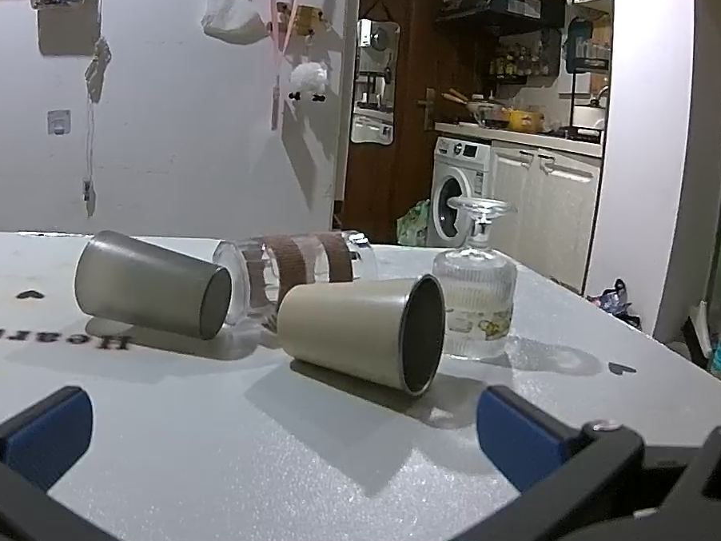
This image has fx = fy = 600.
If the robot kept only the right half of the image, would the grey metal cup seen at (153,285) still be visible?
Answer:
no
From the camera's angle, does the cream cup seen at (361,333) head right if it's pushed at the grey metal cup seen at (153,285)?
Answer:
no
